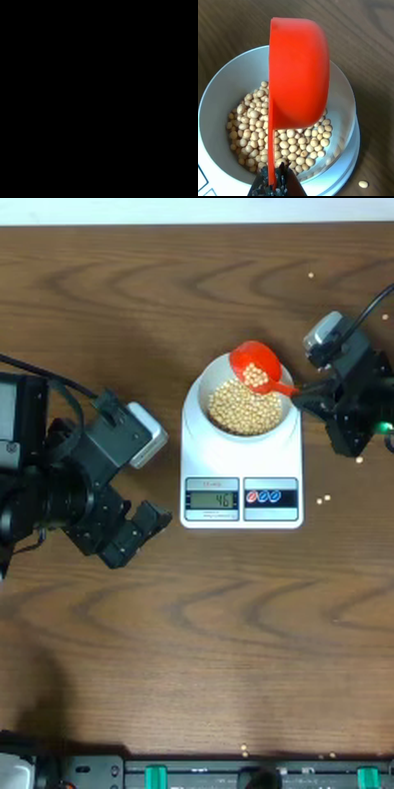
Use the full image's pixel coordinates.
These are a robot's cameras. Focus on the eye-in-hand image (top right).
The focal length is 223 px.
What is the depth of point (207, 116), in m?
0.182
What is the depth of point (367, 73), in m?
0.262
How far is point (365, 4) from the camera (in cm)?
31.0
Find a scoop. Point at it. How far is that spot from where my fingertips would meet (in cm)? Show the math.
Where the fingertips would meet: at (268, 191), depth ~ 9.5 cm
Scoop: at (298, 73), depth ~ 10.0 cm
Forward = object depth - fingertip depth = 10.0 - 9.5 = 0.5 cm
Right of the fingertips ~ 1.3 cm
Down from the fingertips ~ -5.1 cm
Total distance = sqrt(forward**2 + right**2 + down**2) = sqrt(0.5**2 + 1.3**2 + (-5.1)**2) = 5.3 cm
